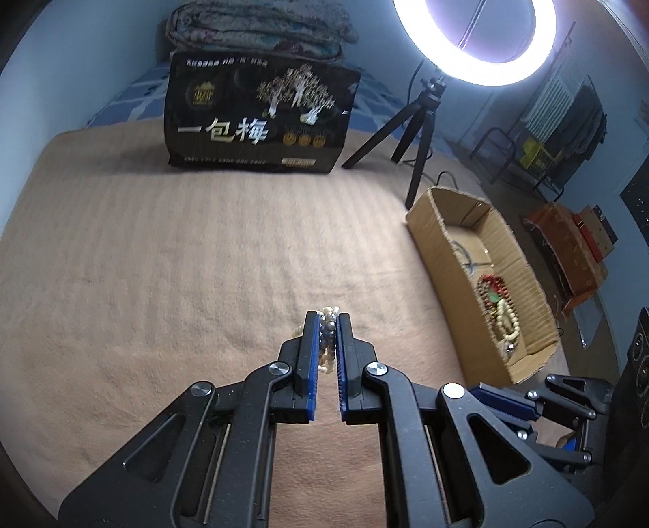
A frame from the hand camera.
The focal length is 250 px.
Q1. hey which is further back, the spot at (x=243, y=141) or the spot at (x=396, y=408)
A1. the spot at (x=243, y=141)

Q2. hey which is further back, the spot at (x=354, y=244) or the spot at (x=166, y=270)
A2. the spot at (x=354, y=244)

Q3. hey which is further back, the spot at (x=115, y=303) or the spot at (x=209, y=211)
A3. the spot at (x=209, y=211)

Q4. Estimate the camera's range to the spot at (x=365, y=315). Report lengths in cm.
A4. 23.7 centimeters

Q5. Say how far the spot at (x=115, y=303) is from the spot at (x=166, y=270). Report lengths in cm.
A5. 6.1 centimeters

